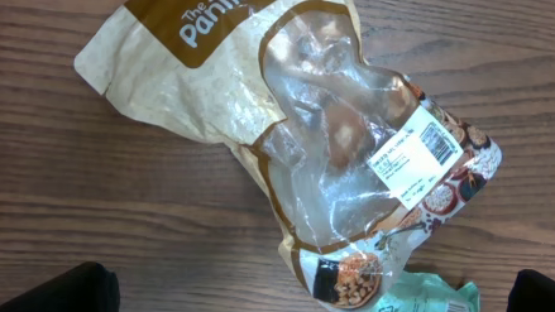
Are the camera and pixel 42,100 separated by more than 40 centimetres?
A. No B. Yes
A

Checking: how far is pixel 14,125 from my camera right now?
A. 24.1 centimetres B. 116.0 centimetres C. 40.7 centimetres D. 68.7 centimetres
A

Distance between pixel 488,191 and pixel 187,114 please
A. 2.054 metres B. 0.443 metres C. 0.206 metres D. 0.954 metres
C

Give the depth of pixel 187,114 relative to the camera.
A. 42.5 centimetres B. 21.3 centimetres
B

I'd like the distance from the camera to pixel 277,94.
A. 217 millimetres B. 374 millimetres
A

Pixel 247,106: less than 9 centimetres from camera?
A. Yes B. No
B

